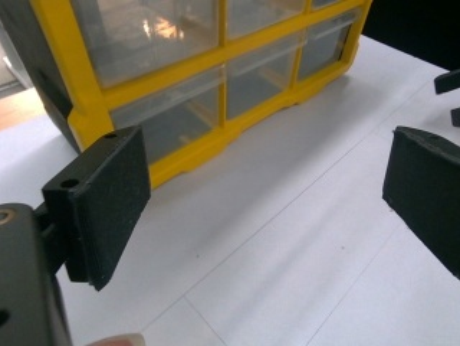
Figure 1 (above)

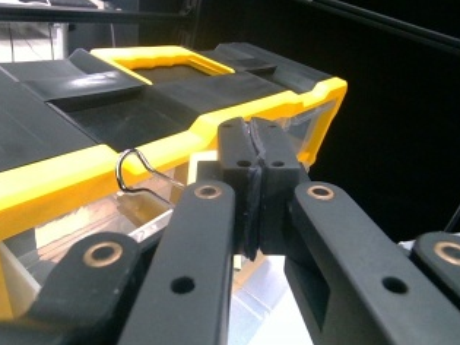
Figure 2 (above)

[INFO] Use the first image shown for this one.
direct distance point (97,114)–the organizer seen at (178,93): 0.071 meters
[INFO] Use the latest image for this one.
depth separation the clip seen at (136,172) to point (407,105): 0.987 meters
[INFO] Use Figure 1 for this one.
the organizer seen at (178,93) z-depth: 0.267 meters
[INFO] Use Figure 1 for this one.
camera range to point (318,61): 0.426 meters
